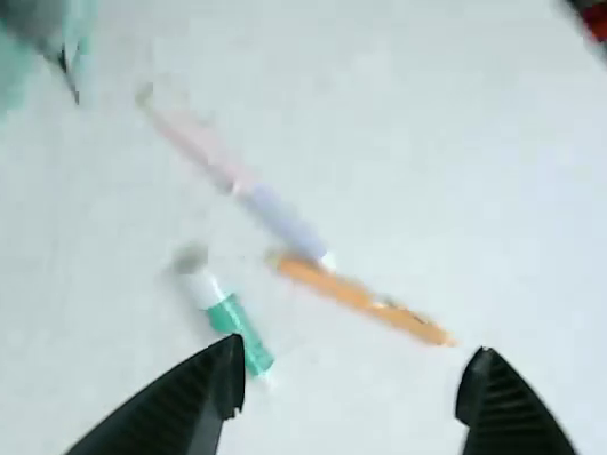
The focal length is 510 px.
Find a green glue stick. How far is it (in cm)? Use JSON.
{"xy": [223, 309], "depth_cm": 28.4}
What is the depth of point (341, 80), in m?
0.298
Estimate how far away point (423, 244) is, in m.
0.332
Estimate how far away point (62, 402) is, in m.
0.261
